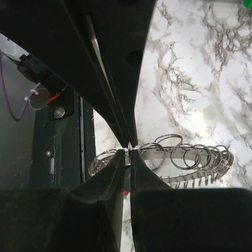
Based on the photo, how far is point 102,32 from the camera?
0.072m

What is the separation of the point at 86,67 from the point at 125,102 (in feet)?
0.113

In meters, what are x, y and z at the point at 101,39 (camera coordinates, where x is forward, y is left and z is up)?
(0.075, 0.009, 0.031)

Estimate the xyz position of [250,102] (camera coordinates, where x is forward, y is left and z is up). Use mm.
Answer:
(351, -219, 42)

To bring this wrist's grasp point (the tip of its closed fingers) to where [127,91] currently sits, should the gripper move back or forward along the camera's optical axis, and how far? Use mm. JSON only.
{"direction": "back", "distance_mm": 42}

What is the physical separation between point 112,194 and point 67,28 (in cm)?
5.6

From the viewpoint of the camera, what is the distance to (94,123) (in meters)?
0.461

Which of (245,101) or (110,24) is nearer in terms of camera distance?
(110,24)

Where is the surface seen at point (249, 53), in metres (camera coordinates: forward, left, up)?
(0.392, -0.244, 0.144)

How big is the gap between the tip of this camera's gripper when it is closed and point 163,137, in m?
0.245

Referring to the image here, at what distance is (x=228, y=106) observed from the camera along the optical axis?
36.3 centimetres

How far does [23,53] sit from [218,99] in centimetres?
38.3

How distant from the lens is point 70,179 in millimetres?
420

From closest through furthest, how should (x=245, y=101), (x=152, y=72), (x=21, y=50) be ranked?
(x=245, y=101)
(x=21, y=50)
(x=152, y=72)

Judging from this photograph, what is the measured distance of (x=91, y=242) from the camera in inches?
1.79

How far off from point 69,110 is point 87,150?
11.9 centimetres

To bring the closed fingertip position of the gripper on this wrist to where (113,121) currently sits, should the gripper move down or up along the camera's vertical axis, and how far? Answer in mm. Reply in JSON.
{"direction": "up", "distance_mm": 23}

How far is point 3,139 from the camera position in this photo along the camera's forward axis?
0.545 meters

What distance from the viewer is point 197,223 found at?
0.029 m

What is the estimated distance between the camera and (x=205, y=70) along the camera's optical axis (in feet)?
1.355

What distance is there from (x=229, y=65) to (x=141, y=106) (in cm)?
19.3

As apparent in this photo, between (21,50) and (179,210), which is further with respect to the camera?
(21,50)

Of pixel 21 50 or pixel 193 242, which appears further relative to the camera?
pixel 21 50

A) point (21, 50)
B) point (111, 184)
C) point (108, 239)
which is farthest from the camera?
point (21, 50)

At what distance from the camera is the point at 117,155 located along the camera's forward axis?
129mm

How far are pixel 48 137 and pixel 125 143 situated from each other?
1.268 feet

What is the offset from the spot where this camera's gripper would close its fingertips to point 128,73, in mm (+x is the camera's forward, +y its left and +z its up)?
(-53, 0, 45)
